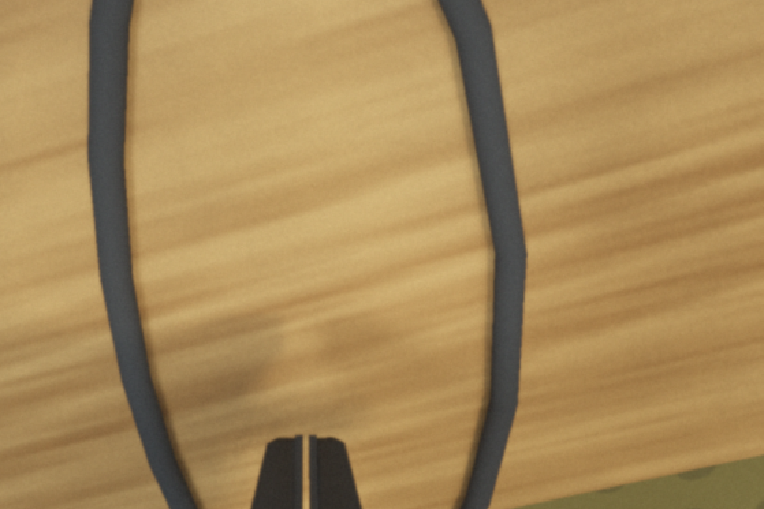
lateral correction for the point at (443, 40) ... Right
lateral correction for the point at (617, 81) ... Right
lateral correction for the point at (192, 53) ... Left
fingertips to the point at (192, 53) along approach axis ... 3.8 cm
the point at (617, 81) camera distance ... 14.2 cm
